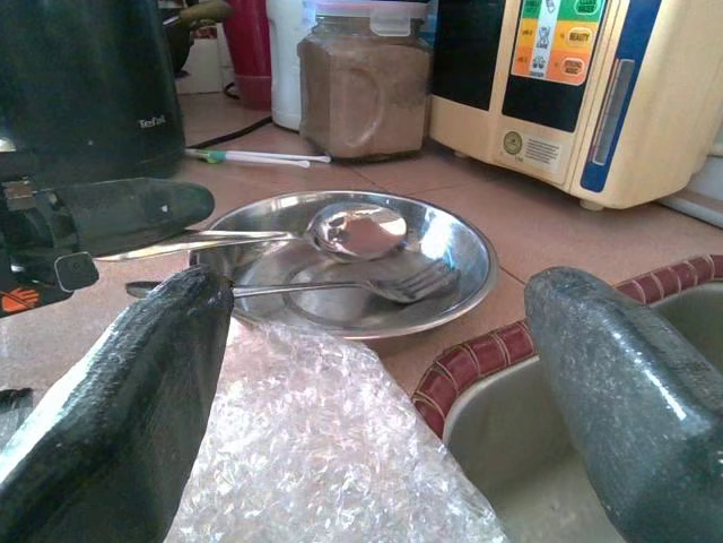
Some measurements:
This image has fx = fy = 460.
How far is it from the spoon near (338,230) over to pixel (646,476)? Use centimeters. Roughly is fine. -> ~23 cm
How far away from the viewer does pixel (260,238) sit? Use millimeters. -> That's 261 mm.
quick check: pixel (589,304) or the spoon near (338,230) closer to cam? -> Looks like pixel (589,304).
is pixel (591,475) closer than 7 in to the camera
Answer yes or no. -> yes
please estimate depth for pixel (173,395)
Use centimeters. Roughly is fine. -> It's 7 cm away.
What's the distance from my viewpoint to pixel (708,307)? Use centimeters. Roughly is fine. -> The camera is 30 cm from pixel (708,307).
